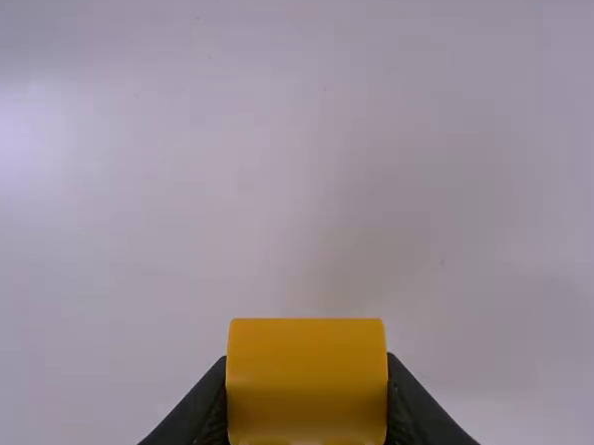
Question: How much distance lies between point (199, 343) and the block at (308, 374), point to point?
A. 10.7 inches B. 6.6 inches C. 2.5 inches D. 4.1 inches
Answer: D. 4.1 inches

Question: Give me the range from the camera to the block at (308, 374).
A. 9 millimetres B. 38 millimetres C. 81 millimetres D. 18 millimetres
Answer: C. 81 millimetres

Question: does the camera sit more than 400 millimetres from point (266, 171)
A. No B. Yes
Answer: A. No

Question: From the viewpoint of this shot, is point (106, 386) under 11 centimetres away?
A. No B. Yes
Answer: A. No

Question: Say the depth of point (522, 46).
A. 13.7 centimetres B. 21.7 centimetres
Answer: A. 13.7 centimetres

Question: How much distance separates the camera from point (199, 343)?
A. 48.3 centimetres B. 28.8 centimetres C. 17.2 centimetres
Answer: C. 17.2 centimetres

